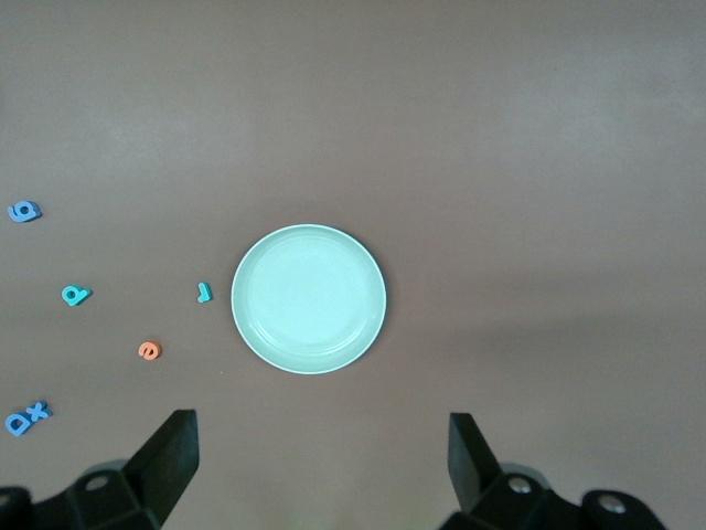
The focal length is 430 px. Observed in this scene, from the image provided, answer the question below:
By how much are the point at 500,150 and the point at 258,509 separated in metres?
0.613

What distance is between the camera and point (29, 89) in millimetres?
530

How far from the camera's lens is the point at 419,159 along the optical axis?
1.785 ft

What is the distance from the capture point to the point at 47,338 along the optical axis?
23.04 inches

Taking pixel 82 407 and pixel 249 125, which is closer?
pixel 249 125

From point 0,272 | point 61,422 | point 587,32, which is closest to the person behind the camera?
point 587,32

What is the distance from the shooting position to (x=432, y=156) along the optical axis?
54.3cm

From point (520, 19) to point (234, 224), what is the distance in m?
0.438

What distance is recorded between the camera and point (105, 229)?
55.9 centimetres

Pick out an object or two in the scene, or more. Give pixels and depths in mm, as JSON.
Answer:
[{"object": "green plate", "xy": [308, 299], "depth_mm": 570}]

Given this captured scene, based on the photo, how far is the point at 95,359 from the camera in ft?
1.937

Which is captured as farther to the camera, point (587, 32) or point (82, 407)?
point (82, 407)

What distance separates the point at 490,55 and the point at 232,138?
0.337m

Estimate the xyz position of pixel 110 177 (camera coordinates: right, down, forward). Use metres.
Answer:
(-0.316, -0.116, 0.547)

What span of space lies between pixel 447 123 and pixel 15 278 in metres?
0.608

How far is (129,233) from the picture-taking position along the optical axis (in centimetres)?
56.0

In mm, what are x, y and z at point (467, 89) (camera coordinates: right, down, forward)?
(139, -220, 529)

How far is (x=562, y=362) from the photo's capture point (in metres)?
0.590
